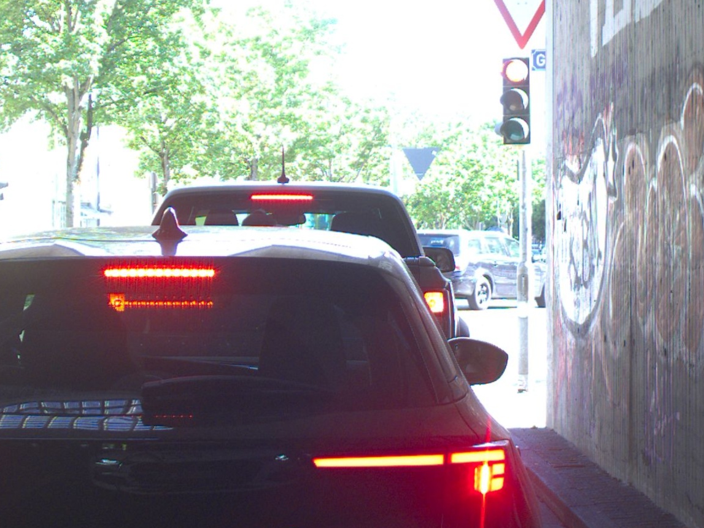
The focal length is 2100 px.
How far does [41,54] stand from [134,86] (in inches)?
234

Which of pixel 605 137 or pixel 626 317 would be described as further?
pixel 605 137

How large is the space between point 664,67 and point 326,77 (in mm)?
67428

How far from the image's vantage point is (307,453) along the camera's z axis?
14.4ft

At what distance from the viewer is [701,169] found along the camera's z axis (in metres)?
10.4

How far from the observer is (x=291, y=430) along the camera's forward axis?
172 inches

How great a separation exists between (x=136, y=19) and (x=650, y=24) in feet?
160

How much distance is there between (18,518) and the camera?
14.3ft

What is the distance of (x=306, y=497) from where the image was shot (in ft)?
14.1

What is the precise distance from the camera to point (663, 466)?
11481 mm

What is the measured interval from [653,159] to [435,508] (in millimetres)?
7580

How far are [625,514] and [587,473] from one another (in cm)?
191

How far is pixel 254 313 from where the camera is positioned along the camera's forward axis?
4.74 m

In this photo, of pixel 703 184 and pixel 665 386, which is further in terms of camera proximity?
pixel 665 386

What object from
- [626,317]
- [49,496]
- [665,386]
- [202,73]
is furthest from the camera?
[202,73]

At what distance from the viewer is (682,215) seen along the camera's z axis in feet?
35.7

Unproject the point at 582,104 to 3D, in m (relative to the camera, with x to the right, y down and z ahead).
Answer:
(1.65, -1.13, 15.01)

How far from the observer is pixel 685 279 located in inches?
420

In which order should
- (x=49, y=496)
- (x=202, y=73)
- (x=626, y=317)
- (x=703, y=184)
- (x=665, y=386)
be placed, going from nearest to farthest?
(x=49, y=496) → (x=703, y=184) → (x=665, y=386) → (x=626, y=317) → (x=202, y=73)

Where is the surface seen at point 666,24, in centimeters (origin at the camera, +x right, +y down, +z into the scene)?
(169, -128, 1132)

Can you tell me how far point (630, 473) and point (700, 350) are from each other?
2.47 meters

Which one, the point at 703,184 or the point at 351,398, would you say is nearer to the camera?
the point at 351,398

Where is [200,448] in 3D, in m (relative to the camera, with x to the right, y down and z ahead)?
(-0.32, 0.38, 4.38)
